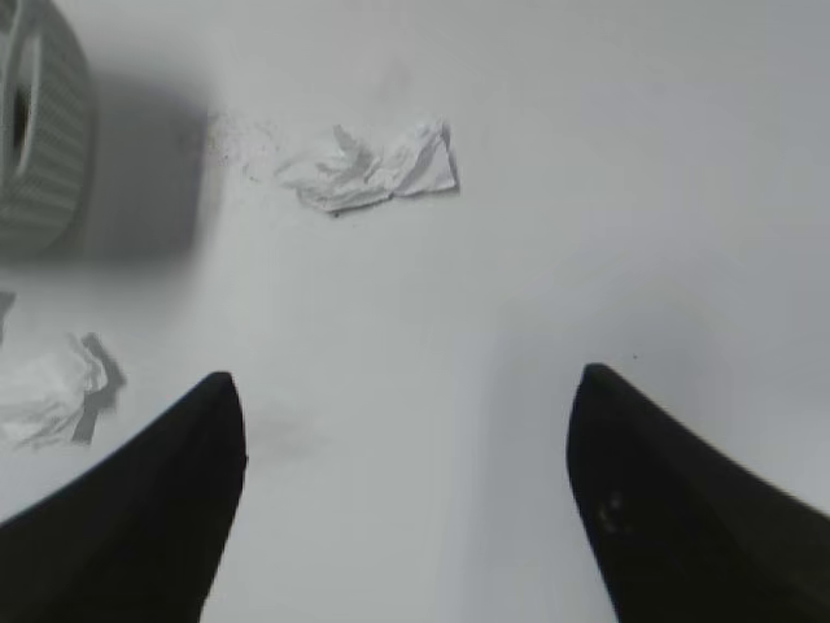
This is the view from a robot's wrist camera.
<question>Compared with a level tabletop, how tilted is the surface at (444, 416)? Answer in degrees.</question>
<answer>0°</answer>
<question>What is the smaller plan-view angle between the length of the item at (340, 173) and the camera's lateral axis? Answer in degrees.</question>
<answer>11°</answer>
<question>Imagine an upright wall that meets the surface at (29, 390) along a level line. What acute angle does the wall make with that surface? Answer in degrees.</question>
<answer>51°</answer>
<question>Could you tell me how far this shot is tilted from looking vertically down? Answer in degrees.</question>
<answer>2°</answer>
